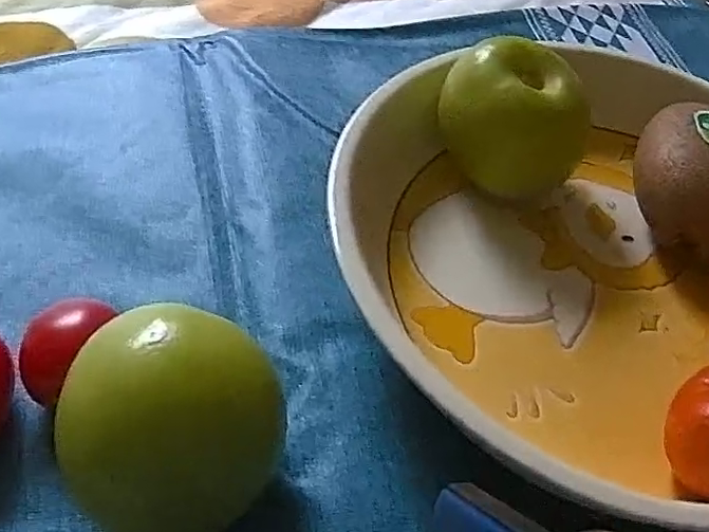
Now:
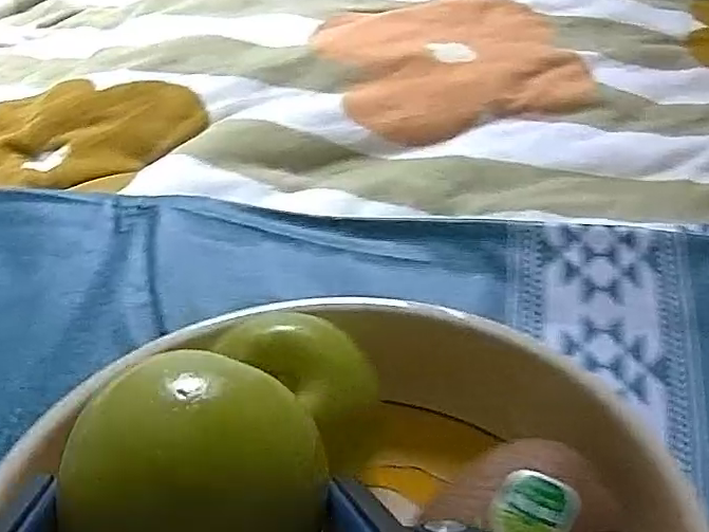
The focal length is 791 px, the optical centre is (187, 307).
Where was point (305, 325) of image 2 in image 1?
[515, 41]
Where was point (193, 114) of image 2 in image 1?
[59, 44]
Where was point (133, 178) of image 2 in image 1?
hidden
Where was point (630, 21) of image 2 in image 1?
out of view
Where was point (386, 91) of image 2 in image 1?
out of view
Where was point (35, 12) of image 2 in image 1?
out of view
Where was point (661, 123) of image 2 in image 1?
out of view
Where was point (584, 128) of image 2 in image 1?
out of view
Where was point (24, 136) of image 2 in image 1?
out of view
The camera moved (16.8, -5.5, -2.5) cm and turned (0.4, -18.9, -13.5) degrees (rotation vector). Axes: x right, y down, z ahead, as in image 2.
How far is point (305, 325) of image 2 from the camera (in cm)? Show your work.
In image 1: (515, 41)
Lens distortion: too large to triangulate
Estimated depth ≈ 20.9 cm
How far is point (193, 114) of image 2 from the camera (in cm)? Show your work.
In image 1: (59, 44)
Lens distortion: too large to triangulate
Estimated depth ≈ 73.2 cm
